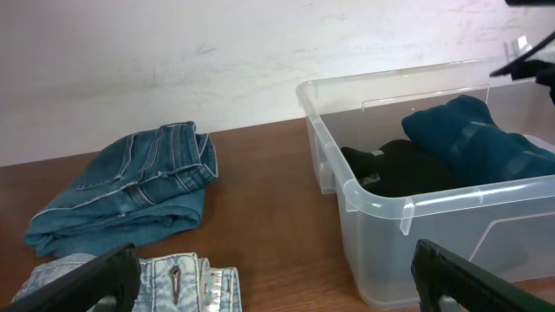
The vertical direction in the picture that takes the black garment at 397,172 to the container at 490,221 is down.
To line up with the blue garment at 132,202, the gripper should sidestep left.
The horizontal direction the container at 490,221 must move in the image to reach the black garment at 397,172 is left.
